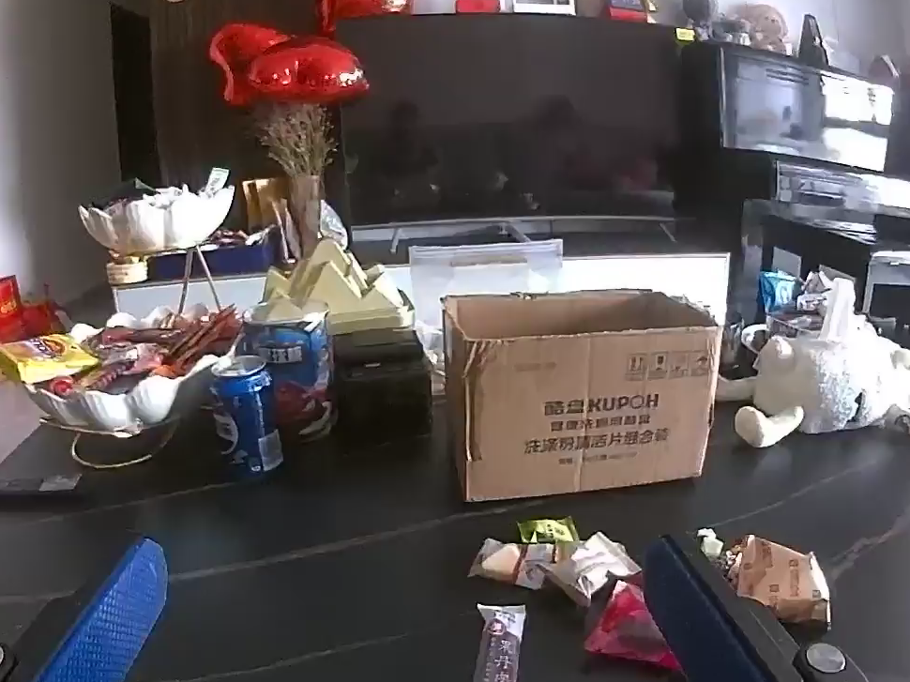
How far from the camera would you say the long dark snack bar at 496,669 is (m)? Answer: 0.311 meters
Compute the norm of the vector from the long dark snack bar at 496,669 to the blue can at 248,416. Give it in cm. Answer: 32.3 centimeters
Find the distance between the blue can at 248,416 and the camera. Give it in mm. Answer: 524 millimeters
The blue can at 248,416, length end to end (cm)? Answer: 11.9 centimeters
